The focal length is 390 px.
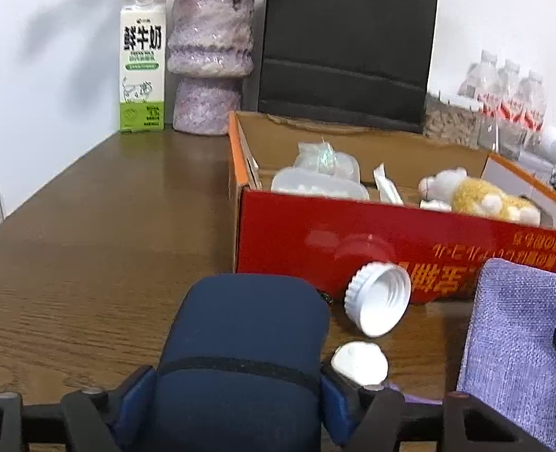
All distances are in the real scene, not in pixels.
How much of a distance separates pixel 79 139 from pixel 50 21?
9.99 inches

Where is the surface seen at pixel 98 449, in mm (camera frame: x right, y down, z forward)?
(-35, 44, 62)

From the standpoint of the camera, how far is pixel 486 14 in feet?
1.94

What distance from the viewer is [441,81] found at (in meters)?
0.66

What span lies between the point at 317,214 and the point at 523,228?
5.69 inches

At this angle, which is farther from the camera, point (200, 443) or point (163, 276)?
point (163, 276)

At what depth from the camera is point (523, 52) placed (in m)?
0.62

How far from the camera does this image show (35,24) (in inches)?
22.67

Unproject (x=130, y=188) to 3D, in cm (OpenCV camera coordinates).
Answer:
(-14.7, -4.1, 37.2)

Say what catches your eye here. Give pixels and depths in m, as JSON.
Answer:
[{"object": "navy case", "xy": [242, 342], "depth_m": 0.135}]

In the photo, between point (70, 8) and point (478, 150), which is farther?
point (70, 8)

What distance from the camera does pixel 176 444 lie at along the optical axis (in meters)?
0.10

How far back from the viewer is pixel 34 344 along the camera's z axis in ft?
0.56

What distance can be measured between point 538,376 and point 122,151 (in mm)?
505

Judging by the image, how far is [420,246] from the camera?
0.722 ft

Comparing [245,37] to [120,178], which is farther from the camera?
[245,37]

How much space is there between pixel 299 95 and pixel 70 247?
40.9cm

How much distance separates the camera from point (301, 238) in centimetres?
21.0
